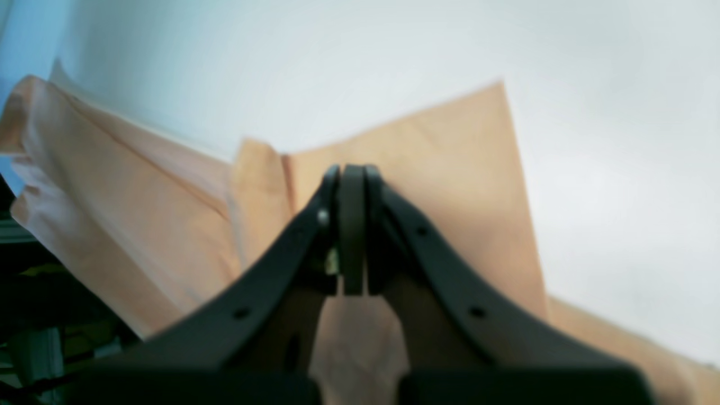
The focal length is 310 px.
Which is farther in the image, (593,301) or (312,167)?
(312,167)

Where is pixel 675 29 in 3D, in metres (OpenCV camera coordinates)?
(0.105, -0.058, 0.101)

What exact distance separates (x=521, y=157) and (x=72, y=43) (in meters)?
0.429

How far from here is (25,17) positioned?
37.5 centimetres

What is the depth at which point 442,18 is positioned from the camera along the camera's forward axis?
137 millimetres

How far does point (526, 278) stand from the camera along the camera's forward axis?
126 millimetres

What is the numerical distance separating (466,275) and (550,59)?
3.96 inches

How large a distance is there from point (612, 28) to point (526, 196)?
6.6 cm

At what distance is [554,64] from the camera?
11.8 centimetres

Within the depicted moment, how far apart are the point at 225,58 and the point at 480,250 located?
19.6 centimetres

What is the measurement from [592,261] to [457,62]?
3.83 inches

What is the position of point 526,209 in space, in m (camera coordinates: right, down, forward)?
(0.067, 0.003, 0.125)

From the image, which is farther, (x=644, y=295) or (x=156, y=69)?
(x=156, y=69)

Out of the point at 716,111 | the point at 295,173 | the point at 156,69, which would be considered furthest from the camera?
the point at 156,69

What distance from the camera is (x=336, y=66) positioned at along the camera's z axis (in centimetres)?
16.4

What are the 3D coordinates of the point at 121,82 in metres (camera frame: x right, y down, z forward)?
(-0.206, -0.104, 0.263)

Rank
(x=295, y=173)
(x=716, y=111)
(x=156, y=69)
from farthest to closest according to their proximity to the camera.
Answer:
(x=156, y=69) > (x=295, y=173) > (x=716, y=111)

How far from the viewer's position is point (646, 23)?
104 millimetres

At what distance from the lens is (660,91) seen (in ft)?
0.340

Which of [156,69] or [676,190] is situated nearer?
[676,190]

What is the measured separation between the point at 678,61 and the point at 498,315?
114mm

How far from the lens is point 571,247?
11.9cm

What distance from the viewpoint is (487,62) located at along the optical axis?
12.9 cm
